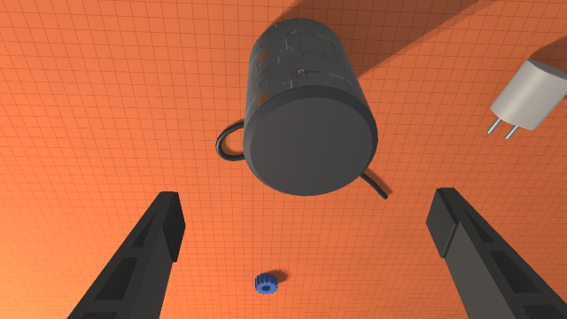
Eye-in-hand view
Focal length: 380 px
Operator: How far do you reckon the surface at (191, 128) is from the gear near (266, 283) in centimetres?
Robot: About 22.1 cm.
Operator: How far do you reckon the plug near (529, 97) is from the can near (306, 112) in centimetres?
Robot: About 20.2 cm.
Operator: How far do you reckon the surface at (113, 5) is from the surface at (226, 27) in centimetres?
Robot: About 7.7 cm.
